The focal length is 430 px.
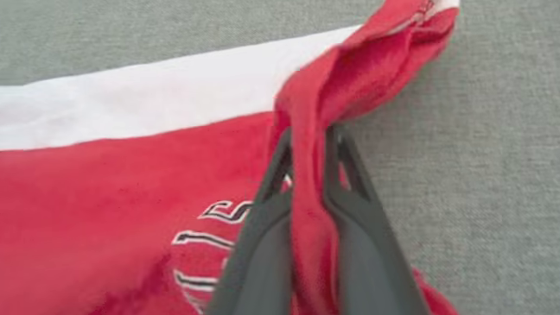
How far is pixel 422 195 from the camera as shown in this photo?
143 mm

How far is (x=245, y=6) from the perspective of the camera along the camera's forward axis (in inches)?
8.34

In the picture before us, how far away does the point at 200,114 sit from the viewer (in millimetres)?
172

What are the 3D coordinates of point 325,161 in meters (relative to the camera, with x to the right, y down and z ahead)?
(0.010, 0.001, 0.091)

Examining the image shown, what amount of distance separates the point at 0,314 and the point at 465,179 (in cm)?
15.5

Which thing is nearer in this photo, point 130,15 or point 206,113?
point 206,113

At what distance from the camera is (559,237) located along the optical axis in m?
0.13

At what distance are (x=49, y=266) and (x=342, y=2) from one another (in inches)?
6.34

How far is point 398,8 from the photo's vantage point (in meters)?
0.13

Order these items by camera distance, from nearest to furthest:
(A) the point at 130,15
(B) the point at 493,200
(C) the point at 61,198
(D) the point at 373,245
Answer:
1. (D) the point at 373,245
2. (B) the point at 493,200
3. (C) the point at 61,198
4. (A) the point at 130,15

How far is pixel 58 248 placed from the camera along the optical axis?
6.02 inches

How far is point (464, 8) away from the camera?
17.9cm

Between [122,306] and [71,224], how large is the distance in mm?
39

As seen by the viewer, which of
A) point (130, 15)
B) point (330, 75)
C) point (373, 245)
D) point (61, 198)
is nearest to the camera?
point (373, 245)

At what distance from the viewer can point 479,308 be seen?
0.412 ft

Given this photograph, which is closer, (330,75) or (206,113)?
(330,75)

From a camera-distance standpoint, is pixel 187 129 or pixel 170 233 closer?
pixel 170 233

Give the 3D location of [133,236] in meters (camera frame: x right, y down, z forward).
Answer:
(-0.049, 0.026, 0.149)

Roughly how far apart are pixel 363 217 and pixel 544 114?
0.11 metres

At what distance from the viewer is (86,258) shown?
0.479 ft

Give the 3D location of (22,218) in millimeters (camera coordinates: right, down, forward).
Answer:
(-94, 22, 163)

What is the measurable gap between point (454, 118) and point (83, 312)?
13.9cm
